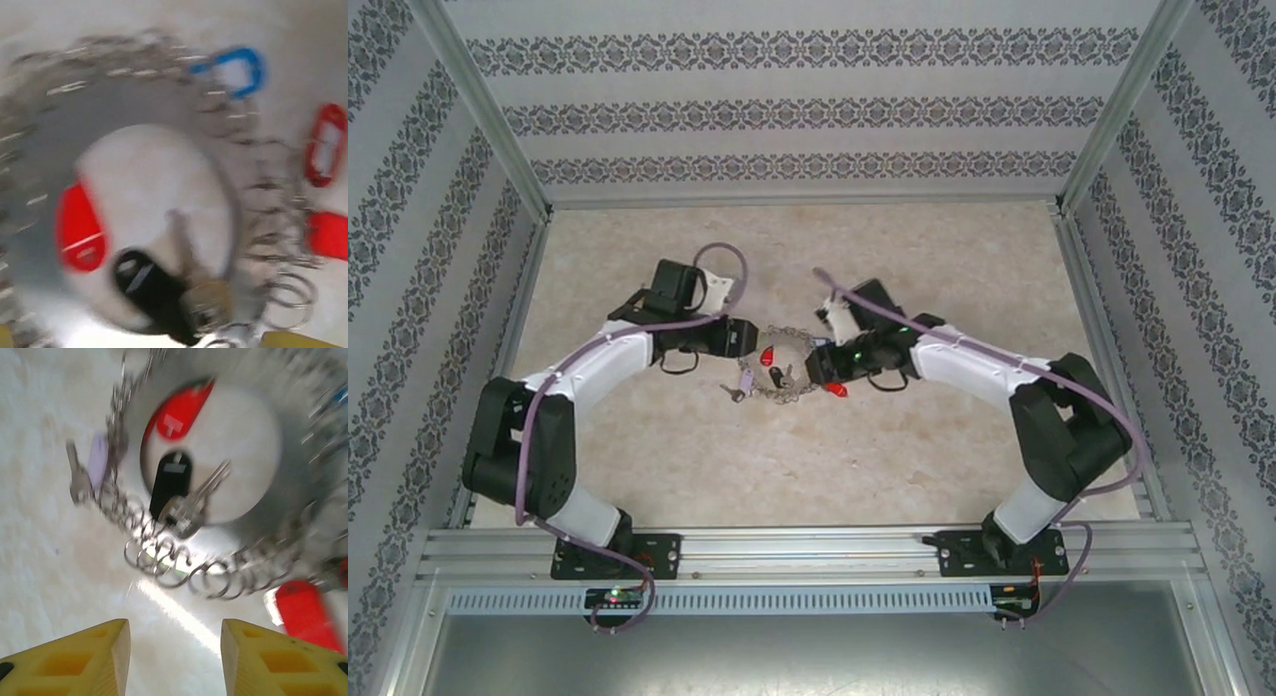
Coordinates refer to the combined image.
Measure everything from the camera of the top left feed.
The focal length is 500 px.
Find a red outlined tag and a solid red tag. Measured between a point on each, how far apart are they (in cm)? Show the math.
Red outlined tag: pixel (325, 142), depth ≈ 26.1 cm
Solid red tag: pixel (337, 237), depth ≈ 25.0 cm
Offset in the image plane ≈ 4.8 cm
Depth offset = 26.1 - 25.0 = 1.1 cm
Total distance = √(offset in the image plane² + depth offset²) = √(4.8² + 1.1²) = 4.9 cm
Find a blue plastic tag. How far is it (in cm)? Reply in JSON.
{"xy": [230, 67], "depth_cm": 24.2}
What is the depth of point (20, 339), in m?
0.182
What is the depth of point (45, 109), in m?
0.198
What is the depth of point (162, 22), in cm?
22.8
